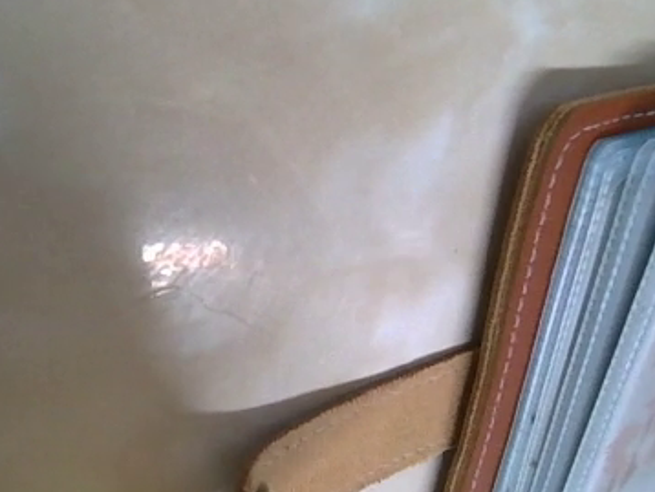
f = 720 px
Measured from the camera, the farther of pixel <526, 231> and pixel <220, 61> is pixel <526, 231>.
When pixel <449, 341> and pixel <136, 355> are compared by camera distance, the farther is pixel <449, 341>.
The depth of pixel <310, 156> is 8.6 cm.
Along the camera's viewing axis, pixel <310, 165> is 8.7 cm out.
